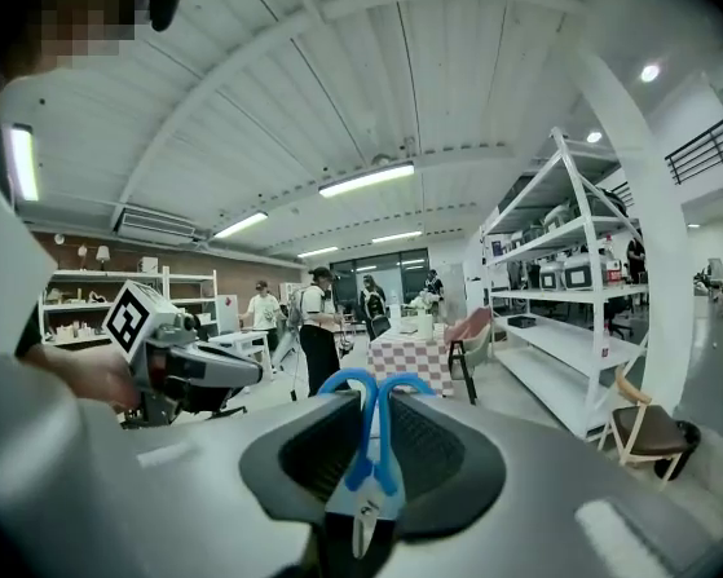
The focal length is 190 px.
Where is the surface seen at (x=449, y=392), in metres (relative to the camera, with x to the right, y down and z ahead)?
(0.666, 0.794, 1.287)

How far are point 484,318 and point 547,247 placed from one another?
4.329 feet

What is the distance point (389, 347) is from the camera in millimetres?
1526

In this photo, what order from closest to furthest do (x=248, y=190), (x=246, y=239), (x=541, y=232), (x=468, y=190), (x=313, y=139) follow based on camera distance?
(x=541, y=232), (x=313, y=139), (x=248, y=190), (x=468, y=190), (x=246, y=239)

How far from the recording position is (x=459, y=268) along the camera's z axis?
5136 millimetres

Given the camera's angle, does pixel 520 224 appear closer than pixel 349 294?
Yes

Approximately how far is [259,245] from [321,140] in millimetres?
3660

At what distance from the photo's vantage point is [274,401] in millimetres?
2189

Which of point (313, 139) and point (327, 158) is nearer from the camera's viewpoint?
point (313, 139)

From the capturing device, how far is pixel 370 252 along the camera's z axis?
5.061 meters

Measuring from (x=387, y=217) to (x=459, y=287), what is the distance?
286.1 cm

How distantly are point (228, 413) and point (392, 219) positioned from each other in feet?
14.904

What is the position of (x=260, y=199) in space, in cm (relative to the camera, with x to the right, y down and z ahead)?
(-167.6, -147.3, 289.8)

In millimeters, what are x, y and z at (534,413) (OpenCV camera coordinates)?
(1465, 1062, 1111)

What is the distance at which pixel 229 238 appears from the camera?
401.2 cm

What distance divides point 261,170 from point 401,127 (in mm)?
1792

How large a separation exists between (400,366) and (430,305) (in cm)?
55.7

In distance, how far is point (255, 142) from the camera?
1717mm

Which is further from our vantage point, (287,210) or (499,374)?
(287,210)

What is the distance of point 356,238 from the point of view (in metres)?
4.676

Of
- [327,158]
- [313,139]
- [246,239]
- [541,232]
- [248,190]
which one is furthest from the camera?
[246,239]

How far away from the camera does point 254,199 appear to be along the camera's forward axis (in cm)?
285.0

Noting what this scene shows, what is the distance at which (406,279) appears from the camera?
5.081m
